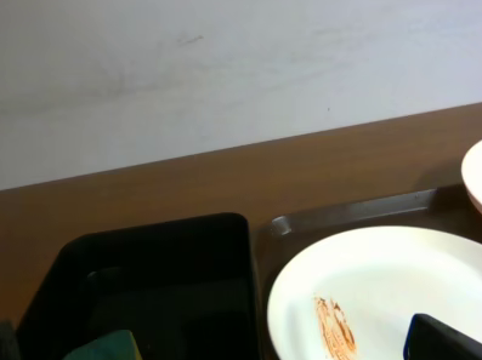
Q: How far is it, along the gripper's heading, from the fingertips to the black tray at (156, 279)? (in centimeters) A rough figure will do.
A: About 24 centimeters
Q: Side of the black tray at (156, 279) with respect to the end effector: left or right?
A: Left
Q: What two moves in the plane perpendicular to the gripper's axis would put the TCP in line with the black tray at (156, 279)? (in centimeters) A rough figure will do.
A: 6 centimeters left, 17 centimeters down
